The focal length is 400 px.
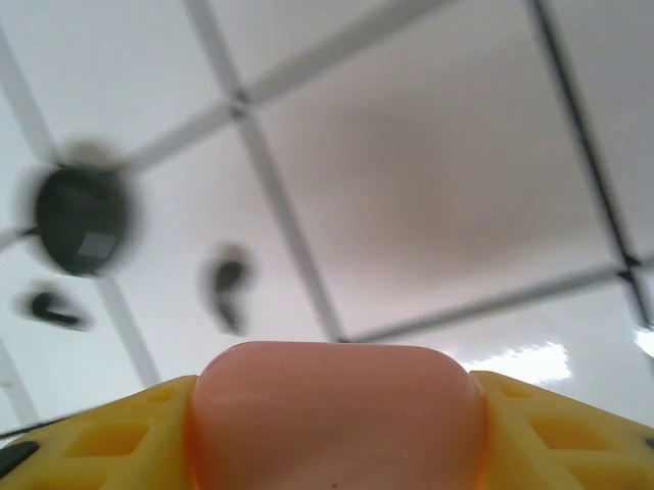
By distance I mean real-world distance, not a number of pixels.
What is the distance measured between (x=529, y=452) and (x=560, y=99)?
0.336ft

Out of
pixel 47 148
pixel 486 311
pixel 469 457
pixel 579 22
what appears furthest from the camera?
pixel 47 148

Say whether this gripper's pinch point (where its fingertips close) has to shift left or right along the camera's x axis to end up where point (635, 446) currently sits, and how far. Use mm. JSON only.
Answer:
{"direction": "right", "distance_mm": 45}

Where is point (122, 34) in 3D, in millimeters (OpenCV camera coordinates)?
(-81, -86, 159)

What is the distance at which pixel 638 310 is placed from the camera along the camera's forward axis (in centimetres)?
12.4

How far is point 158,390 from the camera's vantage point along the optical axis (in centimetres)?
8.3

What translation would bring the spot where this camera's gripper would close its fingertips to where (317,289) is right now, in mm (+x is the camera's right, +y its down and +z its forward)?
(-6, -19, 63)

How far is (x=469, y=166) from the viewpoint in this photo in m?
0.130

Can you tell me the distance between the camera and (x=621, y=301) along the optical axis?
0.125 m

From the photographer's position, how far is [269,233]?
0.157m

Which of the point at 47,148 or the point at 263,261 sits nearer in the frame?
the point at 263,261

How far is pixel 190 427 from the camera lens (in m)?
0.078

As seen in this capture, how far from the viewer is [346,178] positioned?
0.143 metres

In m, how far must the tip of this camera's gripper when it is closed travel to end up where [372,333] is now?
0.062

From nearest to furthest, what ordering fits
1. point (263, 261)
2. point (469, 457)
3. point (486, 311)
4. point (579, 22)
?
point (469, 457)
point (579, 22)
point (486, 311)
point (263, 261)

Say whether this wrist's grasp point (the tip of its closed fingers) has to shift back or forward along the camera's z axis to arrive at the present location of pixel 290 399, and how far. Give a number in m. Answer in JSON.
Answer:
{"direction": "back", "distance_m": 0.017}

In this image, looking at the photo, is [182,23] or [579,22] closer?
[579,22]

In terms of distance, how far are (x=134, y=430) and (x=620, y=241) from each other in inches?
5.42

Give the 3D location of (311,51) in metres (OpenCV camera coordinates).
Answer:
(-0.005, -0.068, 0.138)

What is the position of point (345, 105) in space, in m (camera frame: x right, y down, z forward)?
(0.007, -0.049, 0.138)

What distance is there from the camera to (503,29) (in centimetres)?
11.9

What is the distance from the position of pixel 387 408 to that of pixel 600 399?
3.94 inches

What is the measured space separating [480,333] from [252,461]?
94 mm

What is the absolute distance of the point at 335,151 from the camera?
0.143 metres

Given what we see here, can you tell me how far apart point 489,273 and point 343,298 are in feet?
0.173

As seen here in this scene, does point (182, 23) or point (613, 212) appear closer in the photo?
point (613, 212)
